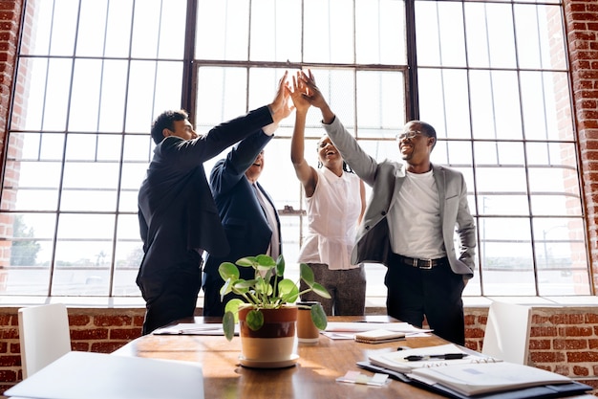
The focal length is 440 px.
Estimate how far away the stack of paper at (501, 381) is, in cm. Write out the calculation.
Endpoints: (412, 371), (571, 381)
Physical size ≈ 28.7 cm
Size in pixels = √((571 - 412)² + (381 - 371)²) = 159 px
Distance = focal length × physical size / size in pixels = 440 × 28.7 / 159 = 79.4 cm
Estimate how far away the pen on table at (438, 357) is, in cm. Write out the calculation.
Endpoints: (404, 358), (465, 355)
Physical size ≈ 13.5 cm
Size in pixels = √((465 - 404)² + (358 - 355)²) = 61 px
Distance = focal length × physical size / size in pixels = 440 × 13.5 / 61 = 97.4 cm
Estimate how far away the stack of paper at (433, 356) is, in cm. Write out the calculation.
Endpoints: (369, 356), (499, 360)
Physical size ≈ 28.5 cm
Size in pixels = √((499 - 369)² + (360 - 356)²) = 130 px
Distance = focal length × physical size / size in pixels = 440 × 28.5 / 130 = 96.5 cm
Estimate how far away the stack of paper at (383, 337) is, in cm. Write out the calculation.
Endpoints: (354, 339), (405, 334)
Physical size ≈ 14.7 cm
Size in pixels = √((405 - 354)² + (339 - 334)²) = 51 px
Distance = focal length × physical size / size in pixels = 440 × 14.7 / 51 = 126.8 cm
